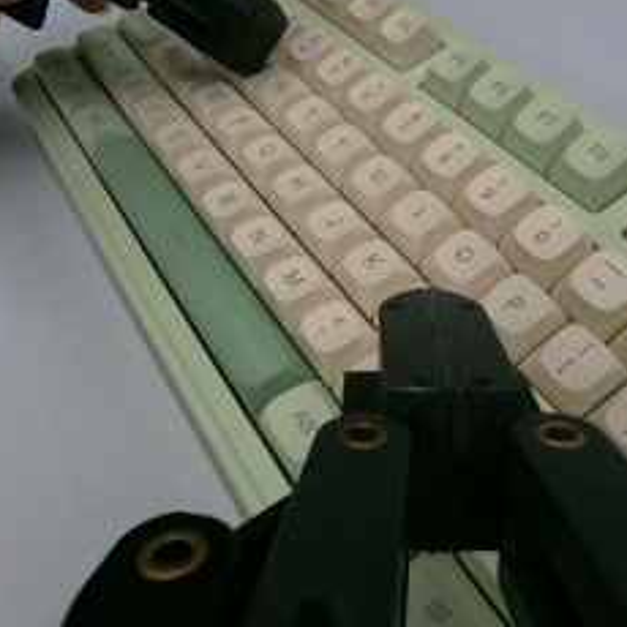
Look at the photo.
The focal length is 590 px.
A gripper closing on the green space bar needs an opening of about 1.6 cm.
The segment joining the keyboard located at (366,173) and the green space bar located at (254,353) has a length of 6.2 cm.
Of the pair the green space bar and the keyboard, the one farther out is the keyboard.
